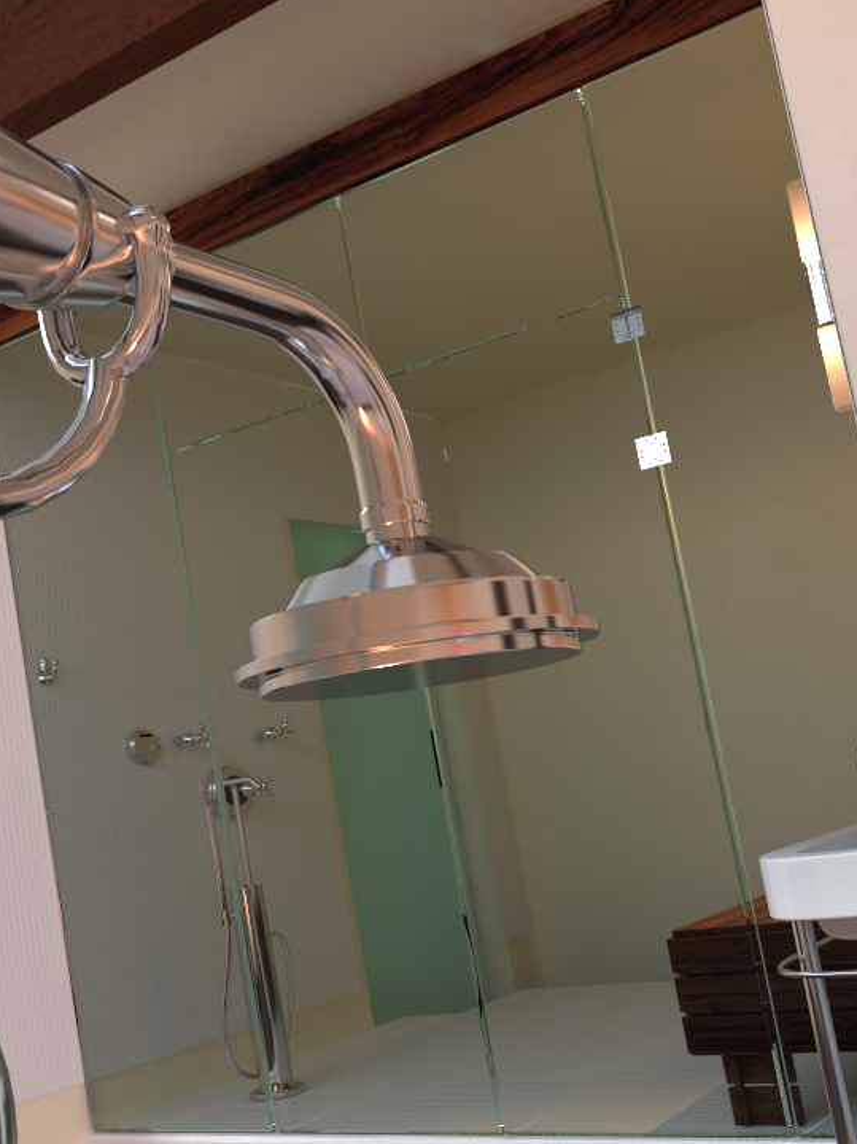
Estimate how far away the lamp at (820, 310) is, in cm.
195.8
